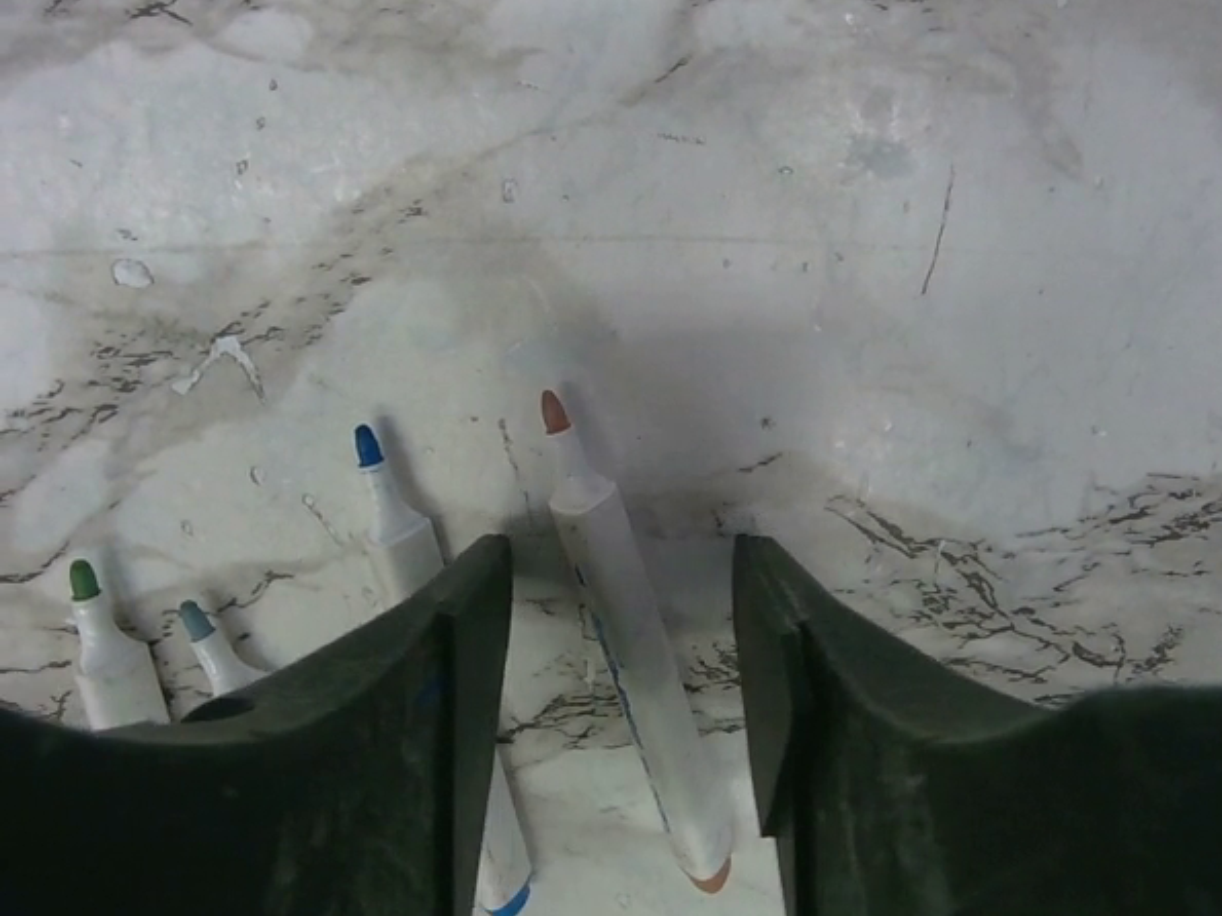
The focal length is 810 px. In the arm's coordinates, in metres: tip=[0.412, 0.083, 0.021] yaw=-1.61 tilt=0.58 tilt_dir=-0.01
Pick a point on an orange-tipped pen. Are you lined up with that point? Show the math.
Orange-tipped pen: pixel (633, 678)
Spot straight below the gripper: (624, 544)
Offset right in the picture: about 0.002 m
Offset up in the picture: about -0.029 m
Picture right, in the arm's axes = (cos(yaw), sin(yaw)) = (cos(-1.61), sin(-1.61)) = (-0.039, -0.999)
Picture up, in the arm's axes = (-sin(yaw), cos(yaw)) = (0.999, -0.039)
Move = offset right * picture right + offset up * picture up = 0.002 * (-0.039, -0.999) + (-0.029) * (0.999, -0.039) = (-0.029, -0.001) m
Target = tip + move = (0.412, 0.083) + (-0.029, -0.001) = (0.383, 0.082) m
Length of the move = sqrt((-0.029)^2 + (-0.001)^2) = 0.029 m
Lined up (within 0.02 m)? 0.029 >= 0.02, so no
